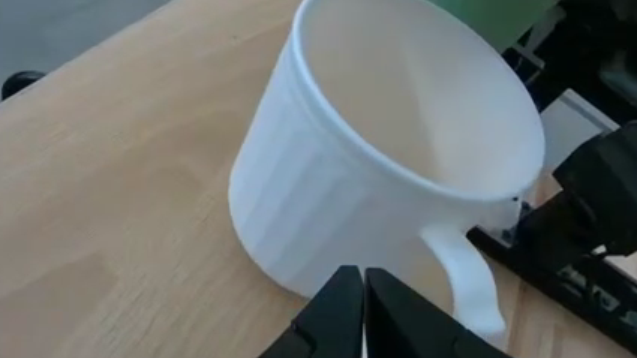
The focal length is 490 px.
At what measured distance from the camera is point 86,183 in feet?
0.59

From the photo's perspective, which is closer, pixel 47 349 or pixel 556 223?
pixel 47 349

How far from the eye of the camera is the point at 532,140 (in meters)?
0.15

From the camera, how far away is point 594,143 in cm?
37.8

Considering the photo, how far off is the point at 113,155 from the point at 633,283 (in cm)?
50.8

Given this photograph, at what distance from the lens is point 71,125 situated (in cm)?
19.3

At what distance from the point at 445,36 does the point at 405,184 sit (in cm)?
6.6

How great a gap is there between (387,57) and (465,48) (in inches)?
1.00

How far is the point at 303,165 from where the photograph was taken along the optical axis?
5.28 inches

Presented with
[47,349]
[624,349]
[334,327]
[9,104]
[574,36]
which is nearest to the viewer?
[334,327]

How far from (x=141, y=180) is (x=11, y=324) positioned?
68mm

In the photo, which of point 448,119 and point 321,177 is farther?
point 448,119

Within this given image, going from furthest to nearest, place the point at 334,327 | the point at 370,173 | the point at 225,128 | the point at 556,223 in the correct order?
the point at 556,223 → the point at 225,128 → the point at 370,173 → the point at 334,327

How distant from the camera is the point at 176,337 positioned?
0.16 meters

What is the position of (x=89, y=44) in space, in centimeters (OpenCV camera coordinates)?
(-72.4, -42.5, 154.7)

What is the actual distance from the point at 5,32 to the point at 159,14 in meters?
1.51

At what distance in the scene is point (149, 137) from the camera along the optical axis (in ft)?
0.67

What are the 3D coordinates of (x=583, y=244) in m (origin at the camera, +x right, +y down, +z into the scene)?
(0.231, 0.058, 0.418)

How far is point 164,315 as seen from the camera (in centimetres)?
16.5

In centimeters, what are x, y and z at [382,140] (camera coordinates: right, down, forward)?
(2.2, -1.3, 17.0)

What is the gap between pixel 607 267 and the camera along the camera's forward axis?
0.48 meters

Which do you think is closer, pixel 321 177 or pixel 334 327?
pixel 334 327

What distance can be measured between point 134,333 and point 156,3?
1.85 meters
